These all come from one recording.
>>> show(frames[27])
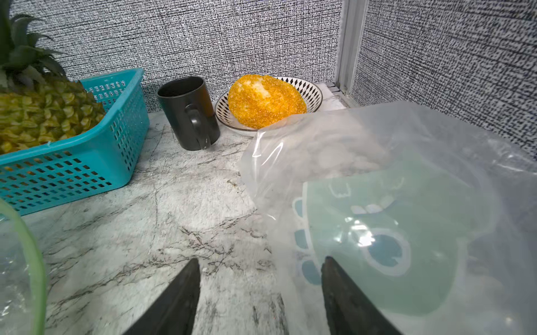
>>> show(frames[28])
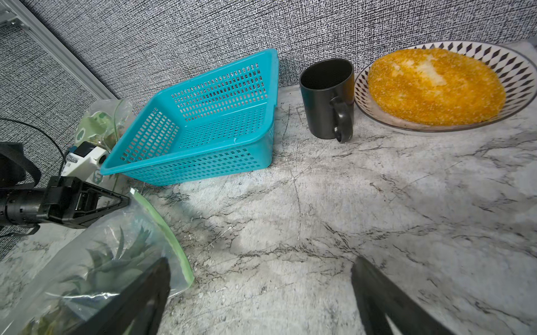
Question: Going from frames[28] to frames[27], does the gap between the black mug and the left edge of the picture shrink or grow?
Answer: Shrink

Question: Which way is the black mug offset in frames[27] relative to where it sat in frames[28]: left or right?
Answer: Left

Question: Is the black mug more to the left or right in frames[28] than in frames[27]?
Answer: Right

